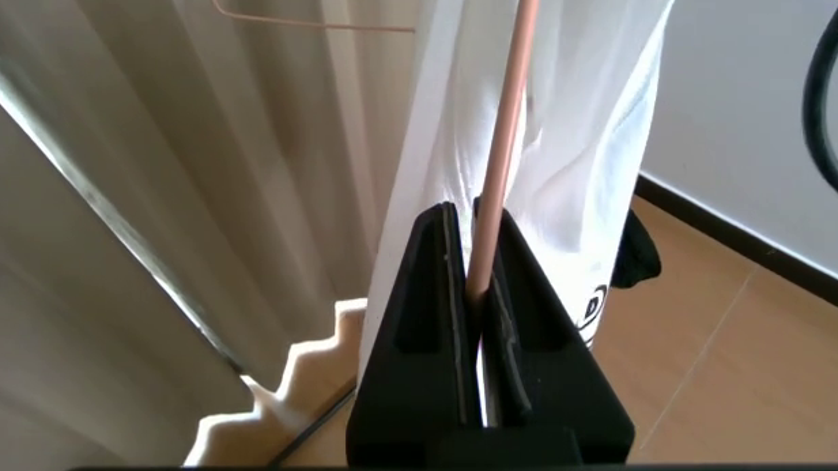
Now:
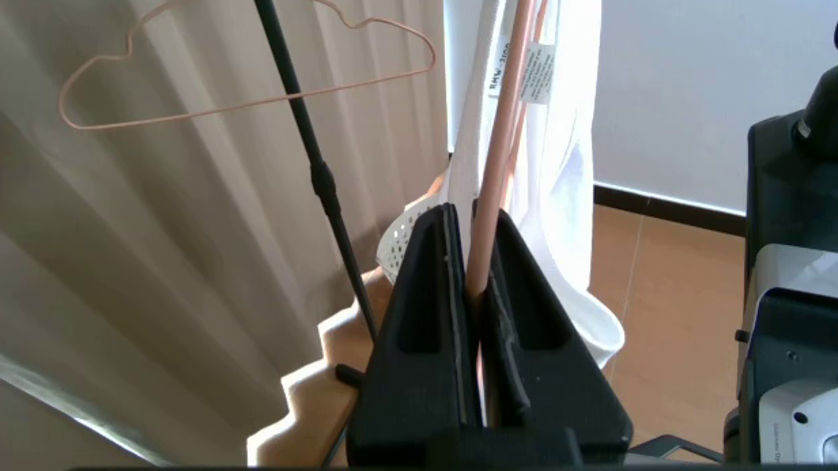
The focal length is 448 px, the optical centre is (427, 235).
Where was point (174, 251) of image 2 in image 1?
[276, 156]
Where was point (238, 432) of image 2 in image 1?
[285, 337]
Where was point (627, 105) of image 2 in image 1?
[789, 139]
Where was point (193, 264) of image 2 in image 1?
[289, 173]
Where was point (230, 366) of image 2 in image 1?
[294, 277]
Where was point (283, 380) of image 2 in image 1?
[337, 305]
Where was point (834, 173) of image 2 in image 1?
out of view
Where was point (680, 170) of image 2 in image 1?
[825, 230]
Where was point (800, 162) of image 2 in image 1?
out of view
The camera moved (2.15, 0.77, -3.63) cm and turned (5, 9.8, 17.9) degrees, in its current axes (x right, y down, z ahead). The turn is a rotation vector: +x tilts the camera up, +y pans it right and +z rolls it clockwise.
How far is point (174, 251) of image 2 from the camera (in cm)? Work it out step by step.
Match in image 1: (276, 156)
Lens distortion: small
Without the rotation = (276, 156) rotated by (-5, -9.8, -17.9) degrees = (175, 257)
Shift in y = 257 − 251 = 6 px, too small to triangulate
Depth by eye ≈ 79.8 cm
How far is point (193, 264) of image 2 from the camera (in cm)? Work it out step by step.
Match in image 1: (289, 173)
Lens distortion: small
Without the rotation = (289, 173) rotated by (-5, -9.8, -17.9) degrees = (194, 270)
Shift in y = 270 − 264 = 6 px, too small to triangulate
Depth by eye ≈ 84.8 cm
